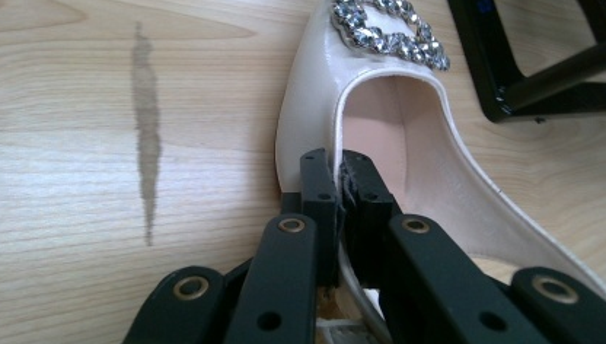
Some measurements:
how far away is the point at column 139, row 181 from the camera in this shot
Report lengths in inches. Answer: Roughly 4.7 inches.
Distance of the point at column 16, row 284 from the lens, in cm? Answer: Roughly 9.8 centimeters.
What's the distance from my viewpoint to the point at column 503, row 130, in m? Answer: Roughly 0.229 meters.
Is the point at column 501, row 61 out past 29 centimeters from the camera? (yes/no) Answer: No.
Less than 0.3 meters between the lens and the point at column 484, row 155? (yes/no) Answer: Yes.
